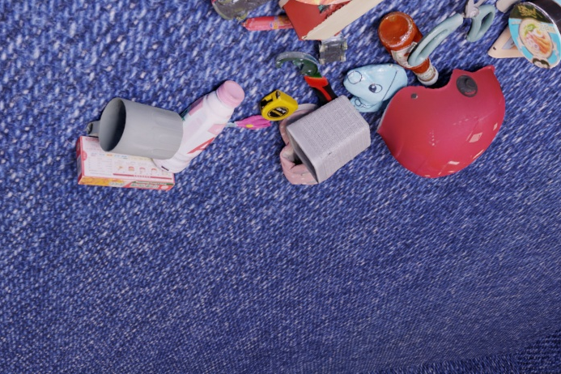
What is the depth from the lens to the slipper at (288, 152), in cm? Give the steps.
Edge pixels: (299, 105), (299, 184)
True size parallel to the image plane ≈ 14.6 cm
Apparent size = 184 - 105 = 79 px
Focal length ≈ 740 px
Distance from the camera = focal length * true size / apparent size = 740 * 14.6 / 79 = 136.8 cm
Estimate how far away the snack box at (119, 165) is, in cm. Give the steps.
Edge pixels: (77, 168), (173, 175)
True size parallel to the image plane ≈ 15.9 cm
Apparent size = sqrt((173 - 77)^2 + (175 - 168)^2) = 96 px
Distance from the camera = focal length * true size / apparent size = 740 * 15.9 / 96 = 122.6 cm
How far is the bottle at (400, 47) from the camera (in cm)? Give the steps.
Edge pixels: (386, 14), (432, 84)
True size parallel to the image plane ≈ 13.2 cm
Apparent size = sqrt((432 - 386)^2 + (84 - 14)^2) = 84 px
Distance from the camera = focal length * true size / apparent size = 740 * 13.2 / 84 = 116.3 cm
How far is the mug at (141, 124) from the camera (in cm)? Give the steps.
Edge pixels: (89, 123), (179, 146)
True size parallel to the image plane ≈ 14.5 cm
Apparent size = sqrt((179 - 89)^2 + (146 - 123)^2) = 93 px
Distance from the camera = focal length * true size / apparent size = 740 * 14.5 / 93 = 115.4 cm
